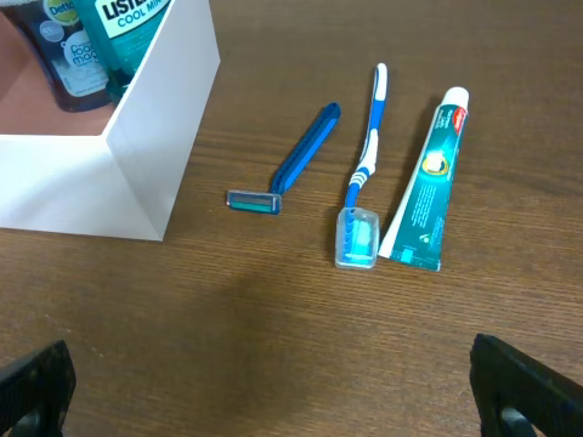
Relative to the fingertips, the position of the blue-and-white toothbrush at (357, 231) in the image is higher.
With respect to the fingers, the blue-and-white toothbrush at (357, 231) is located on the right.
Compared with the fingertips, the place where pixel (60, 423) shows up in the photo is lower.
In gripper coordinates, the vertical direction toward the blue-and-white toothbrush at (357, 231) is down.
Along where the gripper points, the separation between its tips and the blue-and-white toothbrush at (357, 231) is 14 centimetres.
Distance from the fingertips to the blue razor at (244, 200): 17 centimetres.
